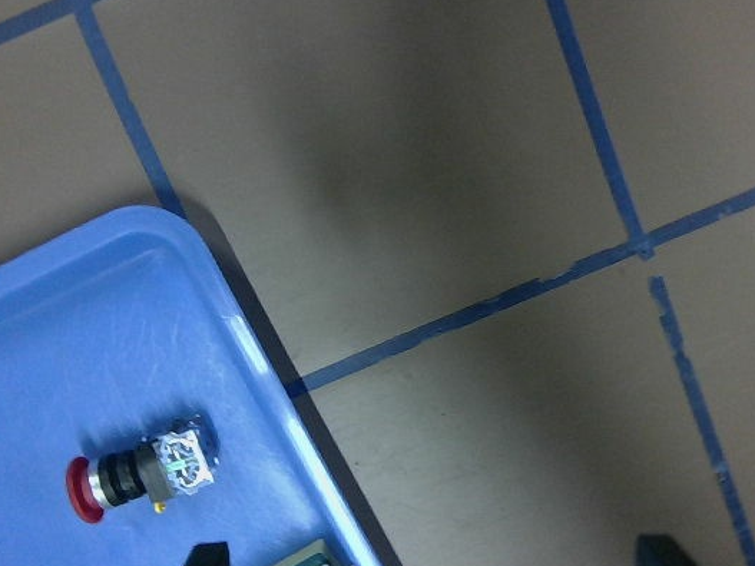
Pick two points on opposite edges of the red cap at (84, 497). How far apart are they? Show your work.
Physical size ≈ 3.6 cm
Endpoints: (72, 460), (92, 521)
Apparent size = √((92 - 72)² + (521 - 460)²) = 64 px
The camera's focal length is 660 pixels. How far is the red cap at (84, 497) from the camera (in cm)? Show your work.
Depth = focal length · physical size / apparent size = 660 · 3.6 / 64 = 37.1 cm
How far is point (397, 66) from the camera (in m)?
0.366
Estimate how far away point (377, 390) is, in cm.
40.0
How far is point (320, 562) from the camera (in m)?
0.390
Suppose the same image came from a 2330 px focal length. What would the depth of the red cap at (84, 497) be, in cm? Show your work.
Depth = focal length · physical size / apparent size = 2330 · 3.6 / 64 = 131.1 cm
